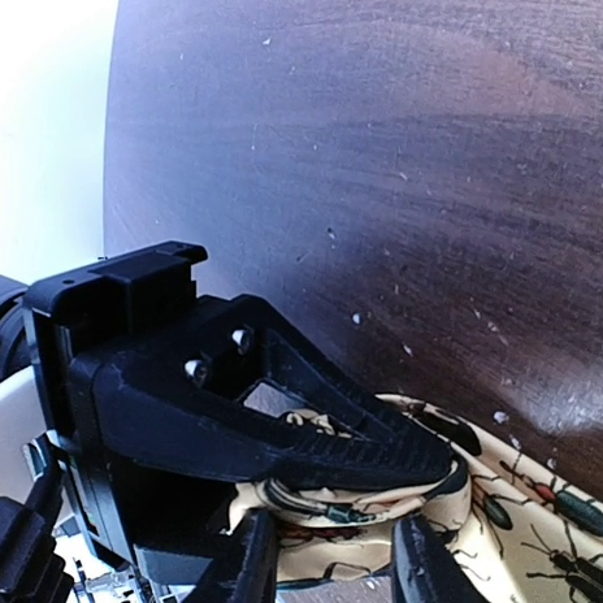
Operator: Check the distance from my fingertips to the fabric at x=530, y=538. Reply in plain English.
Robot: About 4.6 cm straight-line.
